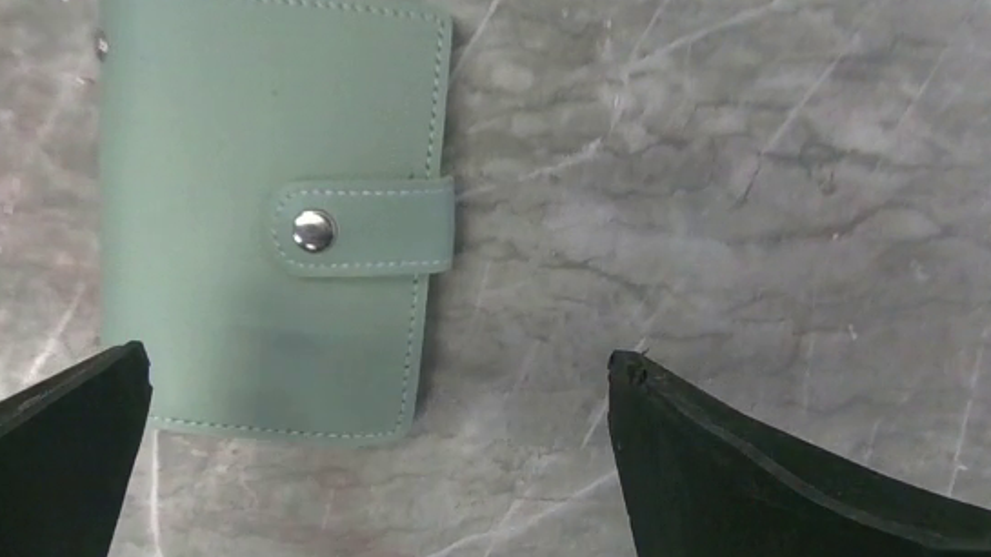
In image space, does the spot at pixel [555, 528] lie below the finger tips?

yes

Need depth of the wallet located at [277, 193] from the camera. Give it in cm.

18.3

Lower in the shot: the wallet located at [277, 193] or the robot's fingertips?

the robot's fingertips

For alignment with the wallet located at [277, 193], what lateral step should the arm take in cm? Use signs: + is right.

-2.3

